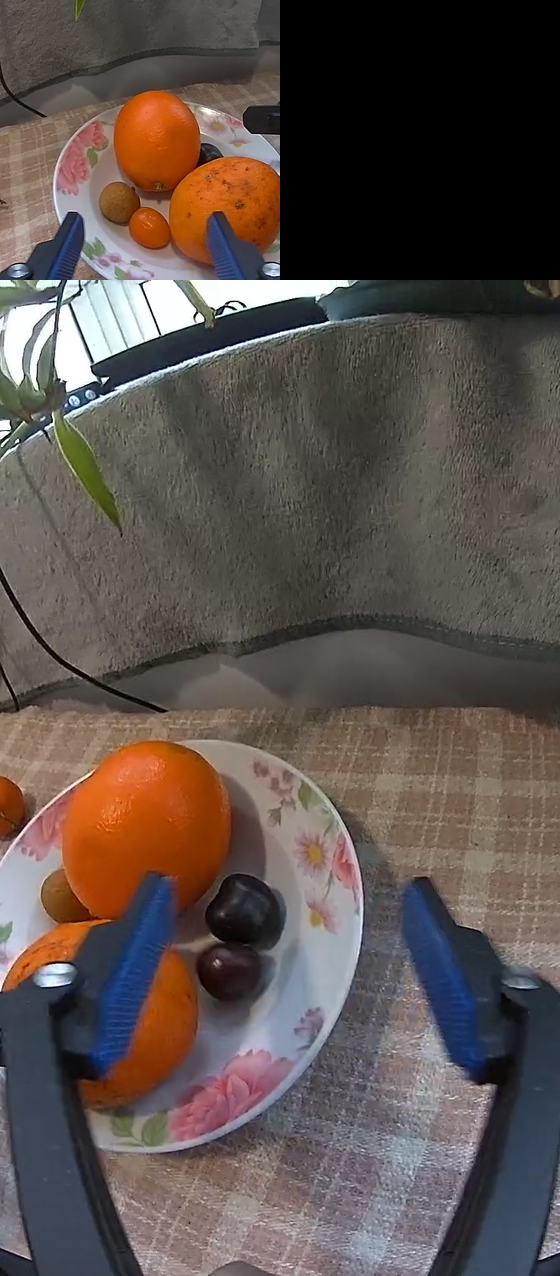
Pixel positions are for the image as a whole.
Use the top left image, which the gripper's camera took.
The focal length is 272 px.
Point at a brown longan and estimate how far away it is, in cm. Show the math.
Pixel: (119, 201)
Edge pixels: (106, 219), (130, 185)
Size in the image = sqrt((130 - 106)^2 + (219 - 185)^2) = 42 px
True size ≈ 2.8 cm
Distance from the camera = focal length * true size / size in the image = 272 * 2.8 / 42 = 18.1 cm
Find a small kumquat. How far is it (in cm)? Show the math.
Pixel: (150, 228)
Edge pixels: (138, 244), (162, 215)
Size in the image = sqrt((162 - 138)^2 + (244 - 215)^2) = 38 px
True size ≈ 2.5 cm
Distance from the camera = focal length * true size / size in the image = 272 * 2.5 / 38 = 17.9 cm
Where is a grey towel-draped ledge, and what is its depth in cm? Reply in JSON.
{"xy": [63, 8], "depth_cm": 22.9}
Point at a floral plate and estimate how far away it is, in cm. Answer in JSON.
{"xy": [80, 181], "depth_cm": 19.0}
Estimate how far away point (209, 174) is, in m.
0.154
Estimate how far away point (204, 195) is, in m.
0.143
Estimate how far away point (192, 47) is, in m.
0.304
